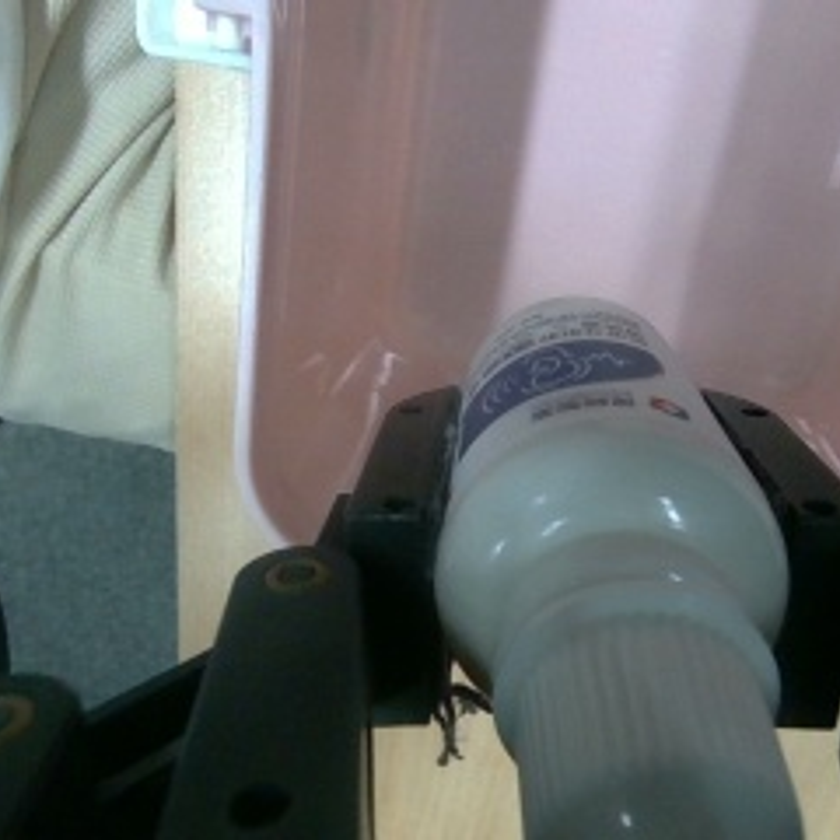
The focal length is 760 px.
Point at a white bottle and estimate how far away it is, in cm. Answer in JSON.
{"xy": [610, 579], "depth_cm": 6.2}
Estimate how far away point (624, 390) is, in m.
0.079
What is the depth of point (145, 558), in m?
1.004
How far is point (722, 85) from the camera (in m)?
0.224
